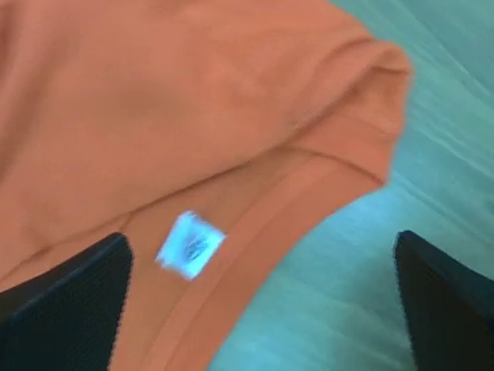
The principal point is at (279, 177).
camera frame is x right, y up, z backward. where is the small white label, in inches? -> [-1.6, -1.2, -10.0]
